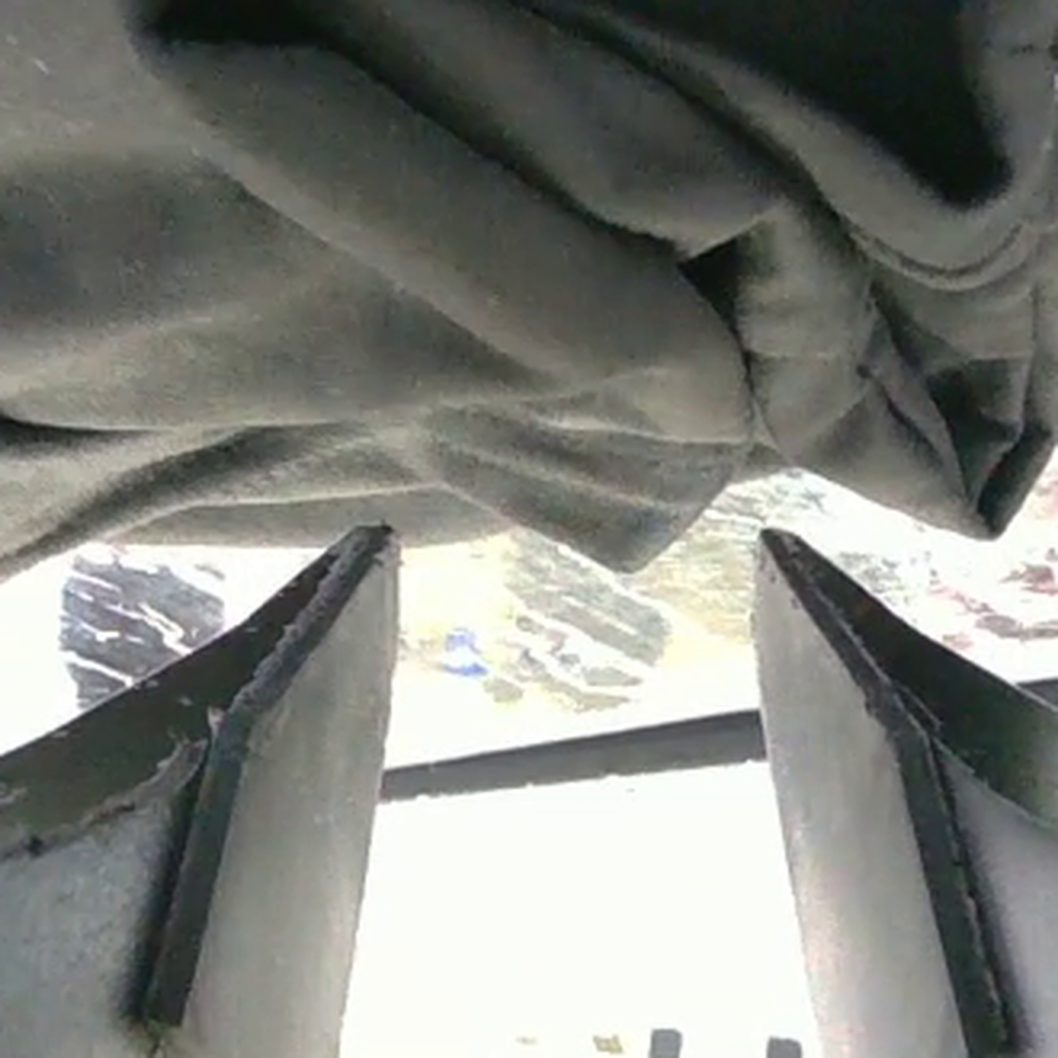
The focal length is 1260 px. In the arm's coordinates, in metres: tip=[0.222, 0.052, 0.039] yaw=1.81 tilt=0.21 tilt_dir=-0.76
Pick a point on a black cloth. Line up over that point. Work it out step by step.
Black cloth: at (197, 75)
Where the gripper would land: (581, 493)
Gap right in the picture ≈ -0.020 m
Gap up in the picture ≈ 0.081 m
Picture right, in the arm's axes = (cos(yaw), sin(yaw)) = (cos(1.81), sin(1.81)) = (-0.237, 0.972)
Picture up, in the arm's axes = (-sin(yaw), cos(yaw)) = (-0.972, -0.237)
Move = gap right × picture right + gap up × picture up = -0.020 × (-0.237, 0.972) + 0.081 × (-0.972, -0.237) = (-0.074, -0.039) m
Goal = tip + move = (0.222, 0.052) + (-0.074, -0.039) = (0.148, 0.013) m
Distance to move = √((-0.074)² + (-0.039)²) = 0.084 m
Lined up before the move (within 0.02 m)? 0.084 ≥ 0.02, so no
